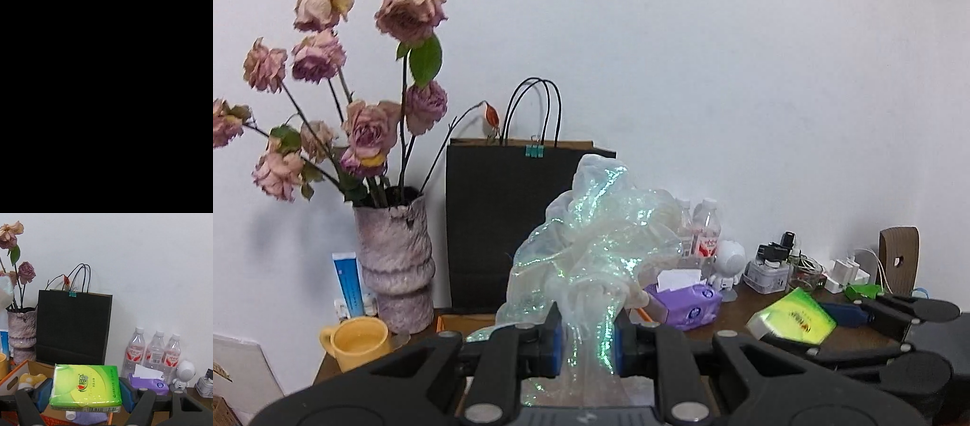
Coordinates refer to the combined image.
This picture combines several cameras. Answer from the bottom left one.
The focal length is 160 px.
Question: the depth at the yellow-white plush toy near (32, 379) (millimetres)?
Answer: 441 mm, roughly.

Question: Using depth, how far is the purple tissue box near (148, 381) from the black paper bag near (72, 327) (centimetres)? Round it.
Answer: Close to 31 cm.

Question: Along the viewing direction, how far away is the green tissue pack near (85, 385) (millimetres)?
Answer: The depth is 125 mm.

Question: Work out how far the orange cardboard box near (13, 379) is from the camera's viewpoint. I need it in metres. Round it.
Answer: It's about 0.43 m away.

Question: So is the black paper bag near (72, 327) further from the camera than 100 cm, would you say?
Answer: no

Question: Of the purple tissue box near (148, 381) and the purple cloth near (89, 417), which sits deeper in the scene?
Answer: The purple tissue box is more distant.

